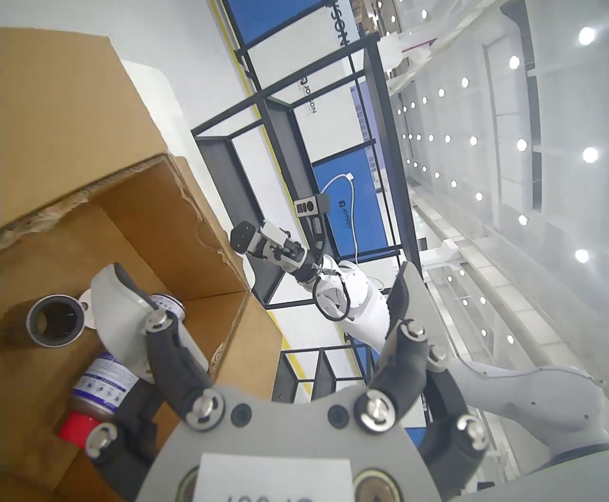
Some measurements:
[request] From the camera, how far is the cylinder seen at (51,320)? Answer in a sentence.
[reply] The depth is 0.23 m.
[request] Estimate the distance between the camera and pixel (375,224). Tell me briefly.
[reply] 2.99 m.
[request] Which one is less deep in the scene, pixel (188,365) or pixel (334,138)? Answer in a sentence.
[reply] Pixel (188,365) is nearer the lens.
